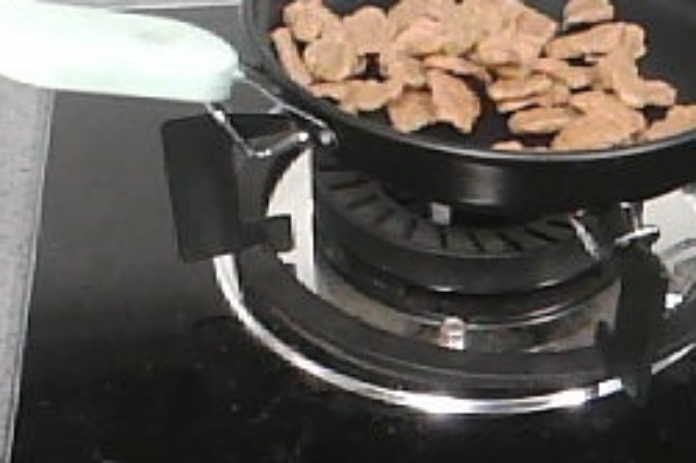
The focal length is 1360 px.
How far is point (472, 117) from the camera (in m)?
0.398
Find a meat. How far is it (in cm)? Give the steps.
Position in the image: (464, 56)
Edge pixels: (282, 25), (678, 93)
Apparent span = sqrt((678 - 282)**2 + (93 - 25)**2) = 402 px
Real span ~ 12.2 cm
Distance = focal length * real span / apparent span = 1360 * 12.2 / 402 = 41.3 cm
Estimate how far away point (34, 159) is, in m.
0.501
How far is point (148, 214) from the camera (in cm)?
47.4
